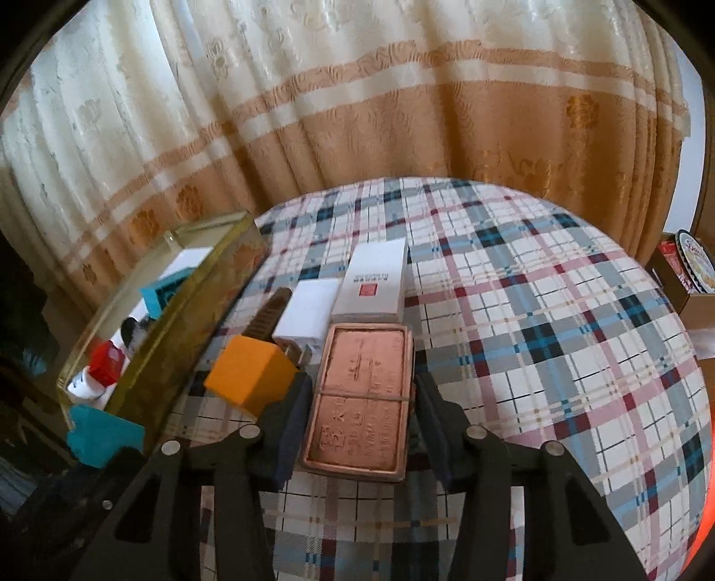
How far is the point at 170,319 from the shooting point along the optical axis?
7.04 inches

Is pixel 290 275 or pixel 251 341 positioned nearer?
pixel 251 341

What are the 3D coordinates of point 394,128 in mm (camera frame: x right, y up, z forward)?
(46, 244, 313)

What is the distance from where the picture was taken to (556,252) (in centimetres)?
17.2

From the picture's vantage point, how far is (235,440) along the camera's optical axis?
7.0 cm

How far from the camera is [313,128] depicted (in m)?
0.33

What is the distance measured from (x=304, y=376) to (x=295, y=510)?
0.255 feet

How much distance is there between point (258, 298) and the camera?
246mm

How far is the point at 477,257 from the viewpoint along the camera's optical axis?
0.657 ft

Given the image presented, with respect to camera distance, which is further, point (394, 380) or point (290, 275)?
point (290, 275)

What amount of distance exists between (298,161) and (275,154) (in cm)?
4.1

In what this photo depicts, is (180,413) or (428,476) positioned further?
(180,413)

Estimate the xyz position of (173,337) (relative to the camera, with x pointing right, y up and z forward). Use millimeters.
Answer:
(-149, -23, 181)

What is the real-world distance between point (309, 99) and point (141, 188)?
452 mm

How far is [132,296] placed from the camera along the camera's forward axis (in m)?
0.28

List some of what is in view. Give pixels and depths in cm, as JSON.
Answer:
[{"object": "tabletop", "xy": [536, 313], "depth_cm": 14.9}, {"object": "orange cube", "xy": [250, 375], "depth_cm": 13.5}, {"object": "copper-coloured flat tin", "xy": [362, 397], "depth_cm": 10.9}, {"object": "white box", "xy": [308, 313], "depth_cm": 18.1}]

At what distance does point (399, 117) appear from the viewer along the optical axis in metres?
0.30

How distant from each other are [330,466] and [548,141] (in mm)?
558
